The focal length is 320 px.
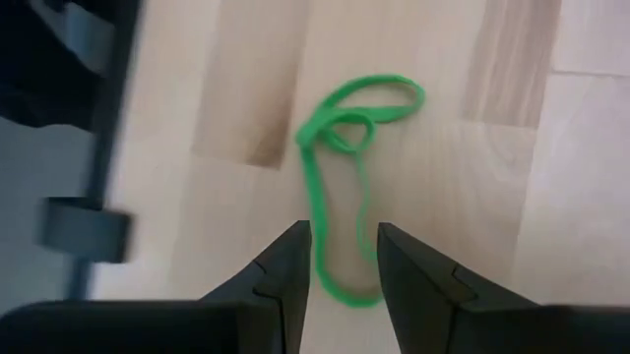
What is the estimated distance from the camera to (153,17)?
0.522ft

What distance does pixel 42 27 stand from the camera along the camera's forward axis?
0.179m

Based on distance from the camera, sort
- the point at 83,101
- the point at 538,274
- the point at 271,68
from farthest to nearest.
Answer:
the point at 83,101 > the point at 271,68 > the point at 538,274

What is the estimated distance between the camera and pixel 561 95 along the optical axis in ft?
0.364

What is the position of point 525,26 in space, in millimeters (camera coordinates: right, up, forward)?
(76, 56, 115)

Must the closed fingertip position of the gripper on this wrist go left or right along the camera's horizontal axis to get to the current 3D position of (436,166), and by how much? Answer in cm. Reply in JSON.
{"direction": "right", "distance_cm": 3.5}

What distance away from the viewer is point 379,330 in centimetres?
12.3

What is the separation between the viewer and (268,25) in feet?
0.466

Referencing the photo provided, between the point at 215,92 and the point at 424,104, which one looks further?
the point at 215,92

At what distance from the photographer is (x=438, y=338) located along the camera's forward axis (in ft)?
0.212

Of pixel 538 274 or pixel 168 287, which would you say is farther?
pixel 168 287

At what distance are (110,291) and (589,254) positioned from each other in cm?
20.3

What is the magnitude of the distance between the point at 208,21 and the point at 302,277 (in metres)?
0.130

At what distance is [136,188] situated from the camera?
0.513 feet

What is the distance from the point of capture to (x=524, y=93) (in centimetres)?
11.4

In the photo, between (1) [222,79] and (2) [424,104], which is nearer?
(2) [424,104]

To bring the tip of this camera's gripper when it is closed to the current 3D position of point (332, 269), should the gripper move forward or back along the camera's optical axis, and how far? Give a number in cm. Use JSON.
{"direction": "forward", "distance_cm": 2.0}

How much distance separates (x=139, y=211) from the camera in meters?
0.155

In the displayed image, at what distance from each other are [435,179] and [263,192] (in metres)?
0.071

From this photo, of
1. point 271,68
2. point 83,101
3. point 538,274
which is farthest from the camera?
point 83,101

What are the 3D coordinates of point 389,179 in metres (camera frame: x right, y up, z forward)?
(0.029, 0.000, 0.125)

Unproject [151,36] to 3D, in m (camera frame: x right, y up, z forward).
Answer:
(-0.083, 0.071, 0.159)

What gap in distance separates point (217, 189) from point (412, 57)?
0.328 feet

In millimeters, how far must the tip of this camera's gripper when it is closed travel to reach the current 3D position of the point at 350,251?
21

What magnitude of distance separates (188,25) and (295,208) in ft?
0.340

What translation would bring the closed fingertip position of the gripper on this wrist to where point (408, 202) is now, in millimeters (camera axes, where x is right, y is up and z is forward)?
(25, 10, 14)

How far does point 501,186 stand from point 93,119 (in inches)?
7.63
